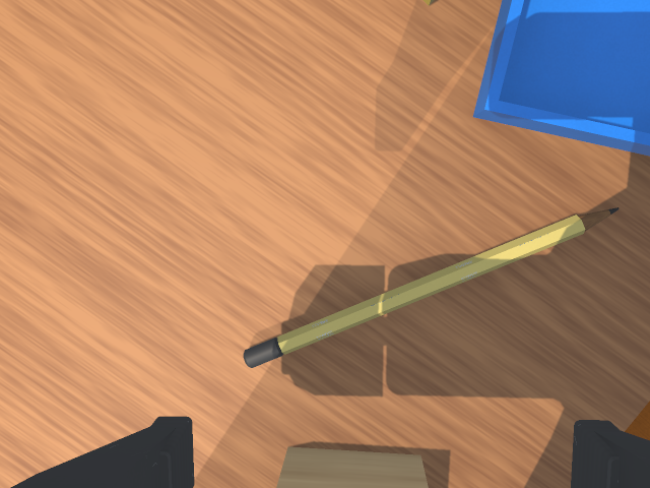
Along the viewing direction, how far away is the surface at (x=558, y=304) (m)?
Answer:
0.208
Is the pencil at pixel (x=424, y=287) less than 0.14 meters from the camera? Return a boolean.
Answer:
False
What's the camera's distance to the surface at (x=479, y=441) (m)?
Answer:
0.214
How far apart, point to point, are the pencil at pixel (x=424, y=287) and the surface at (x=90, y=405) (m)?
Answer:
0.138
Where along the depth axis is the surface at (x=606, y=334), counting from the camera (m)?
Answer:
0.208
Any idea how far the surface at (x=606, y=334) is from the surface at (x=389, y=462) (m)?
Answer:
0.093
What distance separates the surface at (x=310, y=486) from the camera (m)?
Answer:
0.191
